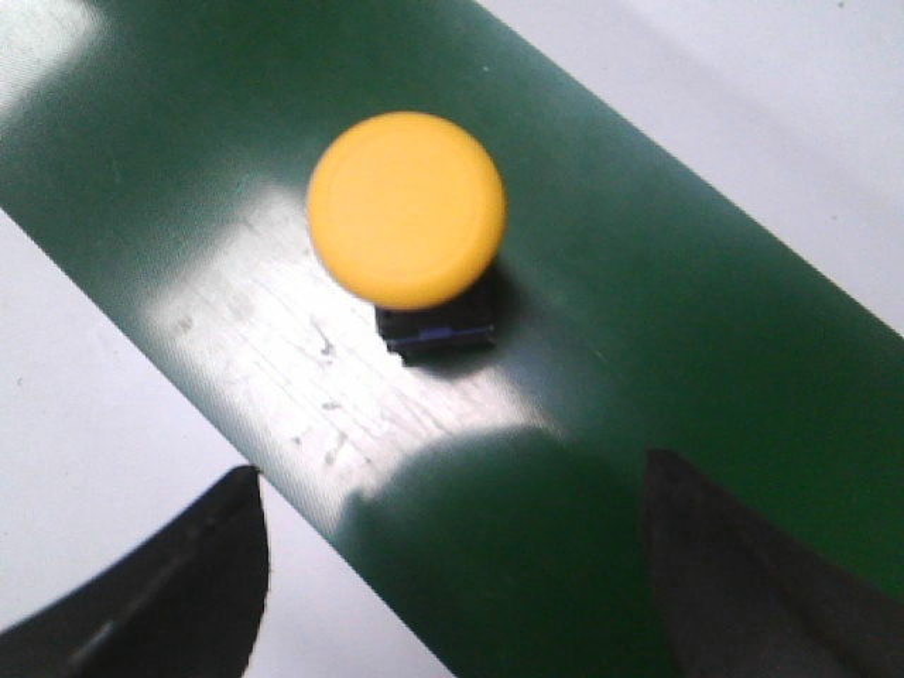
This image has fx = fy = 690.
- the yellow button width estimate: 36 millimetres.
